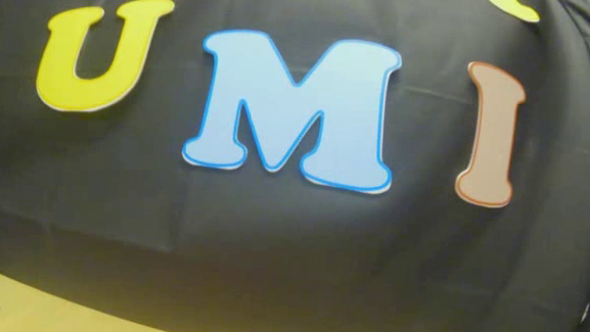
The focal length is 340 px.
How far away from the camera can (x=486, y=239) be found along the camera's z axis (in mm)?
532

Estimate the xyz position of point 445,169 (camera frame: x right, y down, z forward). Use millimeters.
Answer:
(268, -8, 537)

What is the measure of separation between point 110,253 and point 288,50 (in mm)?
531

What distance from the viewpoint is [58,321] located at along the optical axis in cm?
40.7

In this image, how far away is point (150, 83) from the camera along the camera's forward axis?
1.772ft

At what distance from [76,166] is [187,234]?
271mm

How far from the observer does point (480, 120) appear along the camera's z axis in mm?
540

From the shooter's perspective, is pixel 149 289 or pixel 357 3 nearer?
pixel 149 289

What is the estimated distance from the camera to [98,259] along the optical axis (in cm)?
50.2

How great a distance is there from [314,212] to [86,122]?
0.463 m

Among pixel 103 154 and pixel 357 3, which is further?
pixel 357 3

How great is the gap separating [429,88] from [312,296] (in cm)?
47.1

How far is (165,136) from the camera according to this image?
0.531 meters

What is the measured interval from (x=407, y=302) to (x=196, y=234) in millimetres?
404

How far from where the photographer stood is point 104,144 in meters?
0.525

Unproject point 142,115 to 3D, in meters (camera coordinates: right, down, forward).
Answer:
(-0.262, -0.112, 0.533)

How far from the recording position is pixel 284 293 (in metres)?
0.512

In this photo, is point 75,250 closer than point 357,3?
Yes

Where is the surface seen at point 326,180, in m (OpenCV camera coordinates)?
(0.052, 0.025, 0.529)

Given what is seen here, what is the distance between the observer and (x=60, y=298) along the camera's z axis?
1.590ft

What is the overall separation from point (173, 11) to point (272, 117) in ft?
1.087
